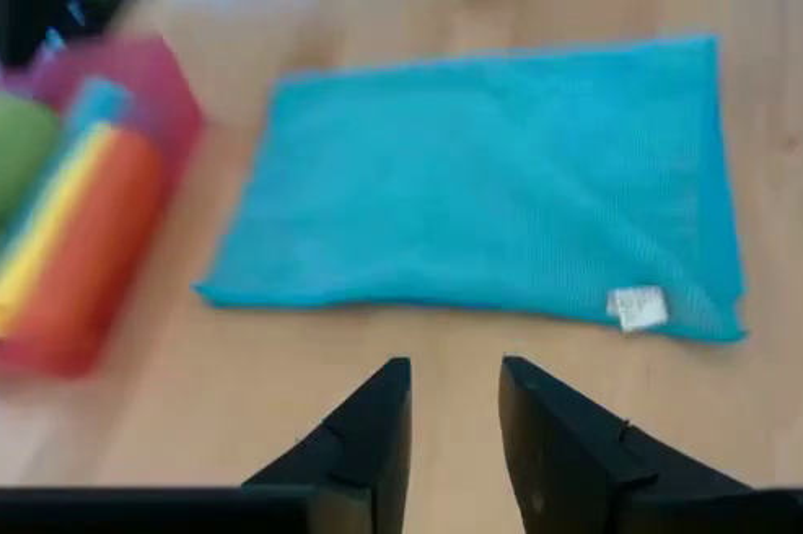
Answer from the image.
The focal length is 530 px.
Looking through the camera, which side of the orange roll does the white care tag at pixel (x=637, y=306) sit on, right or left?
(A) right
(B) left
(A)
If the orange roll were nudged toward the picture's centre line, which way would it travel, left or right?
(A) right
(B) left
(A)
